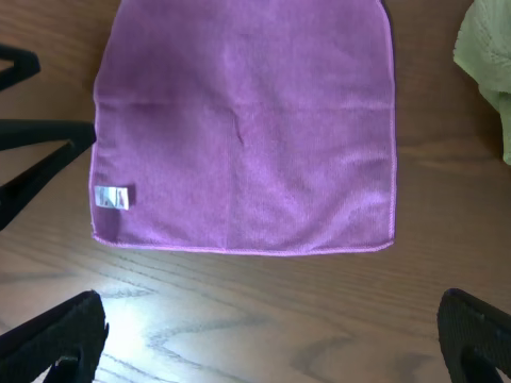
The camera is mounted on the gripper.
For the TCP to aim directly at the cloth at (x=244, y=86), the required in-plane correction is 24 mm to the left and 22 mm up.
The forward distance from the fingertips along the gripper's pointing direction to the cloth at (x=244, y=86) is 283 mm.
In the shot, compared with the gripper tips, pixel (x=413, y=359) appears lower.
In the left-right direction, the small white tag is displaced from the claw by 156 mm to the left.
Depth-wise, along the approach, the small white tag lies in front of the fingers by 234 mm.
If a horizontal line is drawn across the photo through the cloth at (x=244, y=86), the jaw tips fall below it.
